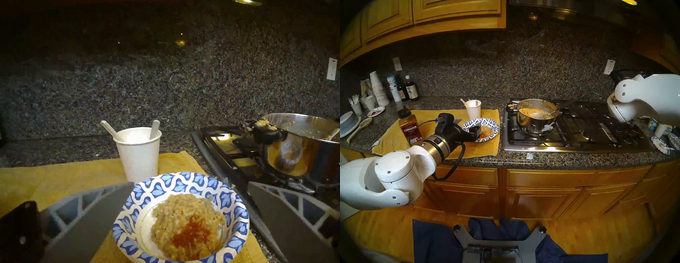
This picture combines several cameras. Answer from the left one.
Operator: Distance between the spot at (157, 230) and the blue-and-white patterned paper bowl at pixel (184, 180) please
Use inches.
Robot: 4.1 in
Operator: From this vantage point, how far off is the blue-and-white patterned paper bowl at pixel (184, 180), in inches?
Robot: 11.8 in
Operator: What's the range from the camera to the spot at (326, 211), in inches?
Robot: 2.1 in
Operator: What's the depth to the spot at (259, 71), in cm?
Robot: 65.3 cm
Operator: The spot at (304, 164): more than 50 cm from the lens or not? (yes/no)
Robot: no
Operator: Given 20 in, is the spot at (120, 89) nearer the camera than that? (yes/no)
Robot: no
